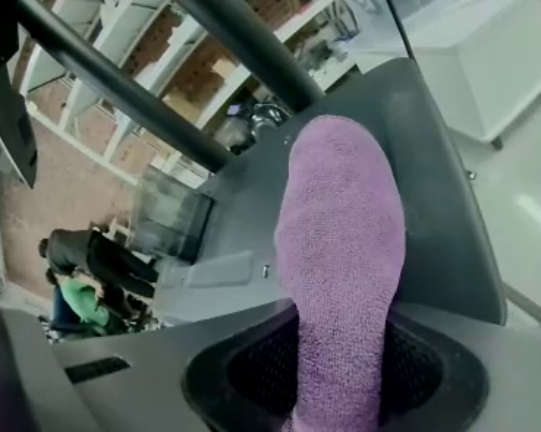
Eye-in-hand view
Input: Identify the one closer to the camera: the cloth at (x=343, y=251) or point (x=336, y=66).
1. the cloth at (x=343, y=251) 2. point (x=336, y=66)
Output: 1.
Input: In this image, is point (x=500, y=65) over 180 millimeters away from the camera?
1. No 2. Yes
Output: 2.
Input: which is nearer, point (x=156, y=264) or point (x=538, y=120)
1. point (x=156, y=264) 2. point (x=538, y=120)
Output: 2.
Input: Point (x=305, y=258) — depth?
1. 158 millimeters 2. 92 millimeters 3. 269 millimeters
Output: 2.
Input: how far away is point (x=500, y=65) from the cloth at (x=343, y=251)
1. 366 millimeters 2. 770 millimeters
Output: 2.
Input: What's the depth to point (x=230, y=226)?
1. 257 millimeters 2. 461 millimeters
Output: 1.
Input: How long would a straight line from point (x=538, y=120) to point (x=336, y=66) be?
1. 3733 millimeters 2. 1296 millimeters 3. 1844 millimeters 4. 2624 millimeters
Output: 2.
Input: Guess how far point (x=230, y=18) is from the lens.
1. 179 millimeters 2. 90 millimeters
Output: 1.
